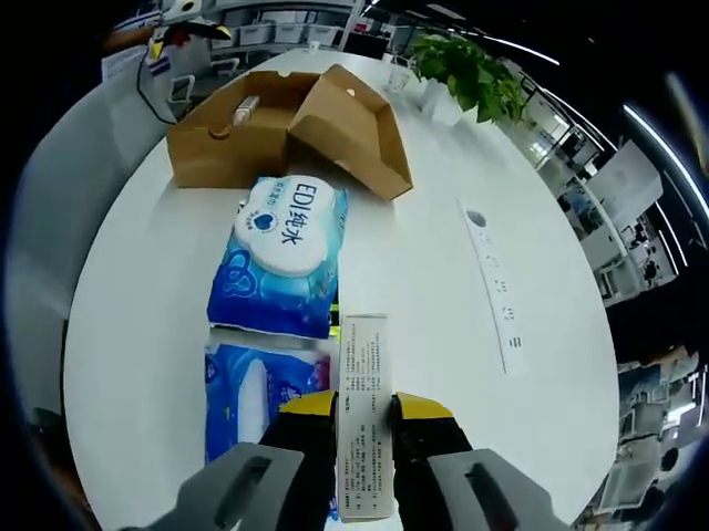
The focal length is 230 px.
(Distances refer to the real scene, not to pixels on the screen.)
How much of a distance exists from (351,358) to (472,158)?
1.935 ft

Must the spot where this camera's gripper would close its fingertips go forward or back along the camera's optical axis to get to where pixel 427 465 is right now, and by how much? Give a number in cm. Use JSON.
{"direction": "back", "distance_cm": 7.5}

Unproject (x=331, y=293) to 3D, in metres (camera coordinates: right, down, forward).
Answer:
(-0.026, 0.007, 0.181)

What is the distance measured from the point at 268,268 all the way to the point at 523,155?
118.3 centimetres

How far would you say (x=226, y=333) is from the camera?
176mm

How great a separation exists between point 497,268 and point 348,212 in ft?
0.779

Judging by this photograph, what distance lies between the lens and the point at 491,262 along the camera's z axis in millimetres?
321

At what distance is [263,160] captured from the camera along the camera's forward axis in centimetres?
21.4

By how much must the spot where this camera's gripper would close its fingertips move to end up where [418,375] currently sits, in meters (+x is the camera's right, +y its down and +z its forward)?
(0.040, 0.033, 0.085)

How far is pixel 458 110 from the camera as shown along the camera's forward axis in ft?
1.662

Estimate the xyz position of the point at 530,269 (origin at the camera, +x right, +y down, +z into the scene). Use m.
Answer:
(0.303, -0.028, 0.355)

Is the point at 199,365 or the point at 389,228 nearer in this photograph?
the point at 199,365

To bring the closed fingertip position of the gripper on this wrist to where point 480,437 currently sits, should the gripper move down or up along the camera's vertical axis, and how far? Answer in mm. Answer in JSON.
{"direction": "down", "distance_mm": 116}

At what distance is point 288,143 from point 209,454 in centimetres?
29.6

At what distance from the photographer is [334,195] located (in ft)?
0.668

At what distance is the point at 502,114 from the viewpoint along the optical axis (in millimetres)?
407

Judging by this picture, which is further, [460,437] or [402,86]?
[402,86]

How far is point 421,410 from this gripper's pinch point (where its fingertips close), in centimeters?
4.3

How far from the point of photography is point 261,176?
9.19 inches

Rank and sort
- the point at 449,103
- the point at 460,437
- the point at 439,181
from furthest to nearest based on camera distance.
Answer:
the point at 449,103 → the point at 439,181 → the point at 460,437

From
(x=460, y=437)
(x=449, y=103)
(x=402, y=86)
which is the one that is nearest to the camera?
(x=460, y=437)

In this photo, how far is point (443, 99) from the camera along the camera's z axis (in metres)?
0.480

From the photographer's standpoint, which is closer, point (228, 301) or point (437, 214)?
point (228, 301)

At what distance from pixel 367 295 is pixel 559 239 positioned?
0.622m

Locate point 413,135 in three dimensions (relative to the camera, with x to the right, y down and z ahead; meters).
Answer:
(0.109, -0.338, 0.445)

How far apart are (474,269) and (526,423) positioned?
23.4 centimetres

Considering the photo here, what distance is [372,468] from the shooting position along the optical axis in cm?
8.6
